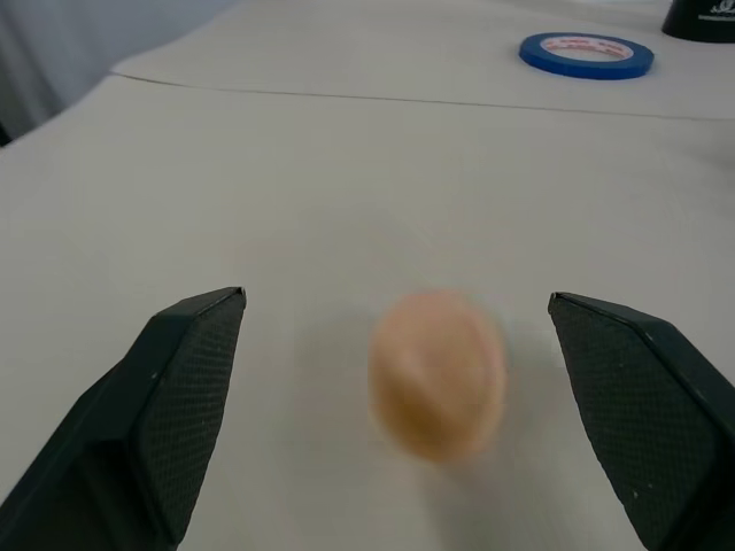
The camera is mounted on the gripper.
1. the spot at pixel <451, 443> vs the spot at pixel <154, 505>, which is further away
The spot at pixel <451, 443>.
2. Tell me the distance from the camera to the spot at pixel <411, 467>.
11.0cm.
3. Which has the larger distance to the camera, the spot at pixel <477, 424> or the spot at pixel <605, 39>?
The spot at pixel <605, 39>.
4. What is the depth value of the spot at pixel <580, 66>?
34.5cm.
